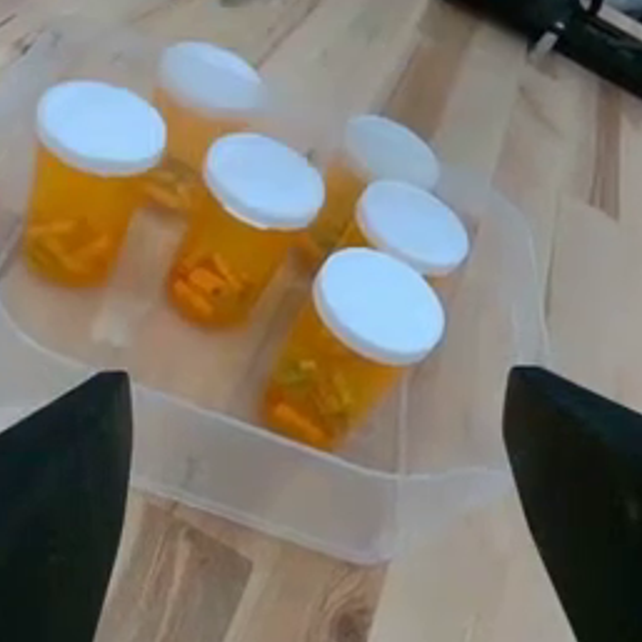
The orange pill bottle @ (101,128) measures 0.04 meters across.
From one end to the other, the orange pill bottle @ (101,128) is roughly 0.08 meters.
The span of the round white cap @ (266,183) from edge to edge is 0.04 meters.
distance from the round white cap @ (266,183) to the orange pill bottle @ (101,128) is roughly 0.06 meters
